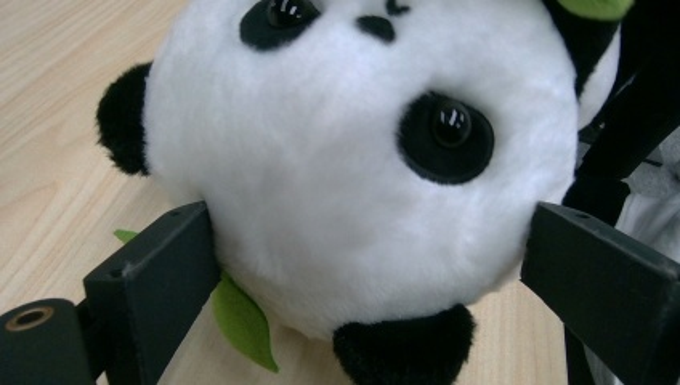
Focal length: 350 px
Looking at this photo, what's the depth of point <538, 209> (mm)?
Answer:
79
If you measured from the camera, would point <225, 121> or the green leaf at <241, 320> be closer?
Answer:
point <225, 121>
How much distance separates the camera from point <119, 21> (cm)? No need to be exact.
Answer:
22
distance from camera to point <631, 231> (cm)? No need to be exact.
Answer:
31
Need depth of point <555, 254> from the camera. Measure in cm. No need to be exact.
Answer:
8
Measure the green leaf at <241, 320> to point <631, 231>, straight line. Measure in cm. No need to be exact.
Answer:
36
